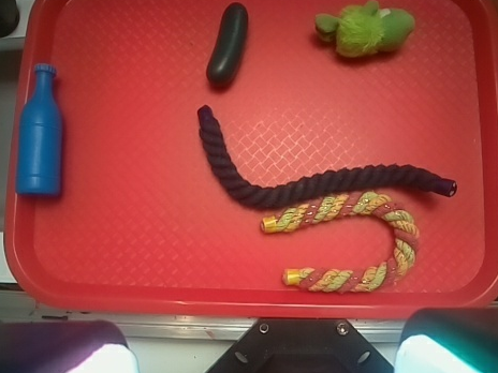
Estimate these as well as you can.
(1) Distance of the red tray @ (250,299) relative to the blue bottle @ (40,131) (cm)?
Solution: 21.3 cm.
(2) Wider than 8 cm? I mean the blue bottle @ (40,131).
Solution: Nope.
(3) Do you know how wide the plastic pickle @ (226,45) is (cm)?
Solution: 2.5 cm.
